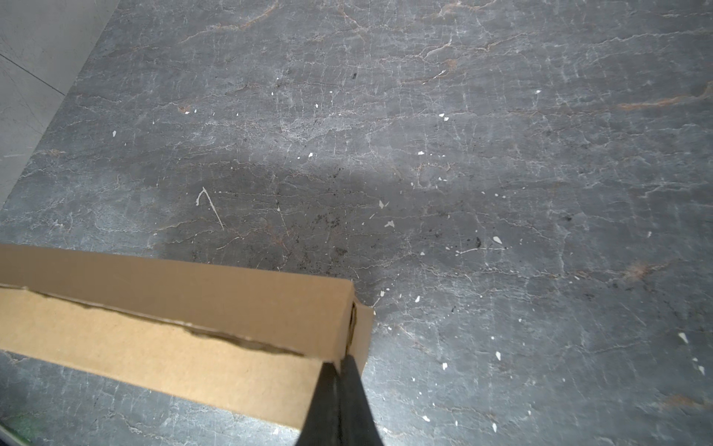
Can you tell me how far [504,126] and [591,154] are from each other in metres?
0.09

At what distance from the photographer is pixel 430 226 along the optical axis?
0.28m

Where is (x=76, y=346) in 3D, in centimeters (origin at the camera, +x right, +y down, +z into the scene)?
(-12.0, 5.2, 11.3)

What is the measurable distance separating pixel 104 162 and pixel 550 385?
620 millimetres

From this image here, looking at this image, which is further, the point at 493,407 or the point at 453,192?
the point at 453,192

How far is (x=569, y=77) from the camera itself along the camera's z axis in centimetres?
29.1

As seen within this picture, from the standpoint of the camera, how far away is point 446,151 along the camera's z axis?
0.29 meters

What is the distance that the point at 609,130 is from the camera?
10.61 inches

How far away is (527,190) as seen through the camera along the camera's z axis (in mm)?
269

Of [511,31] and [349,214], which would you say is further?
[511,31]

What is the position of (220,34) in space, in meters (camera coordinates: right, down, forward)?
(-0.198, -0.291, 0.409)

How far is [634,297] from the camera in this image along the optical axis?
0.23 m

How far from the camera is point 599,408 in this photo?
216 mm

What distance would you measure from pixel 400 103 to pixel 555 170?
0.613 ft

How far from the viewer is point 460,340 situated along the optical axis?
246 millimetres

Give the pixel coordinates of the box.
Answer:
[173,309]

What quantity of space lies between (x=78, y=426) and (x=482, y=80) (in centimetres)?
62.1

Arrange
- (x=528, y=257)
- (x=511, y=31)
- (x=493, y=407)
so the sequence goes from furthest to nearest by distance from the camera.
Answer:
1. (x=511, y=31)
2. (x=528, y=257)
3. (x=493, y=407)
